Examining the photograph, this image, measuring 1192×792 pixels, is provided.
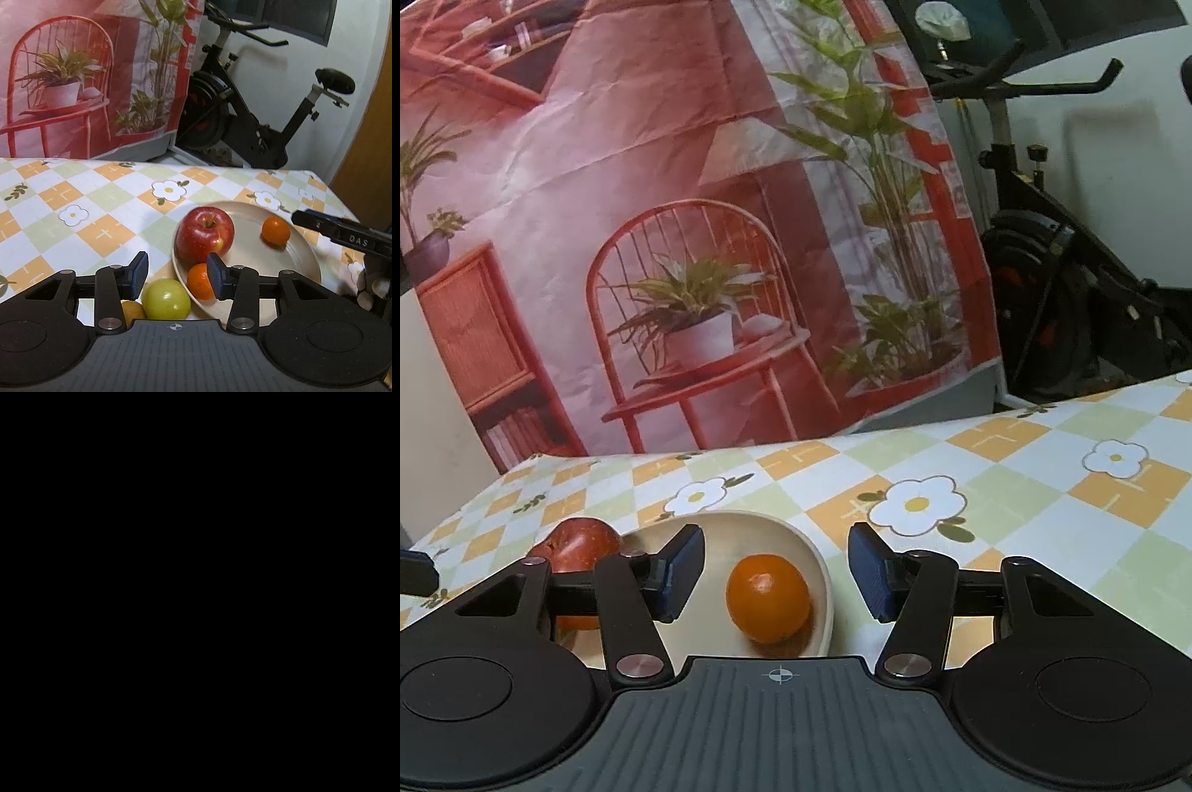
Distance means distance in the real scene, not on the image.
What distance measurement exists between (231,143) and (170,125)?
365 millimetres

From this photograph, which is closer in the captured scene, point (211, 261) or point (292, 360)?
point (292, 360)

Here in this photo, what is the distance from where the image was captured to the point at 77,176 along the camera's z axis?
33.9 cm

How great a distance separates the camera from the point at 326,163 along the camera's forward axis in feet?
3.982

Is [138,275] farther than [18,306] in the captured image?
Yes

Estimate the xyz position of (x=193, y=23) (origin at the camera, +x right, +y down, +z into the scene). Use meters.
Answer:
(0.008, -0.865, 0.889)

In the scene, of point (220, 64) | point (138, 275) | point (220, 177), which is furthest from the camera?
point (220, 64)

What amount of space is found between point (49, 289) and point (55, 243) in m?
0.191

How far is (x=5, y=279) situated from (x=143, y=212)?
0.206 metres

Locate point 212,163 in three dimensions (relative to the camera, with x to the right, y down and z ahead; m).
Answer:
(0.106, -0.199, 1.379)

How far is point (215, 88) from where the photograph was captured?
1.132m

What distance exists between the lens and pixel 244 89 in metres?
1.328

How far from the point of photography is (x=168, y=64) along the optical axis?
94.0cm

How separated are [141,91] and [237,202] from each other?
81.9 centimetres

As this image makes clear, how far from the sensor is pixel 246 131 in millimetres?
1169

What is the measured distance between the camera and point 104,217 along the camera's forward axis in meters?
0.284

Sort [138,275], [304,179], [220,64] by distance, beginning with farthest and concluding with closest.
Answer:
[220,64], [304,179], [138,275]

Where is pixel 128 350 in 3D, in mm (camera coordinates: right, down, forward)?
(-17, 41, 47)

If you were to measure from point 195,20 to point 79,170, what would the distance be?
1021 millimetres

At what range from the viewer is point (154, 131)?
1.135 meters

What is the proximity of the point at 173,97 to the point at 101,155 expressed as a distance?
1.612ft

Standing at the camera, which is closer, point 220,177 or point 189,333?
point 189,333

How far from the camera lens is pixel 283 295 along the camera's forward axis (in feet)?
0.257
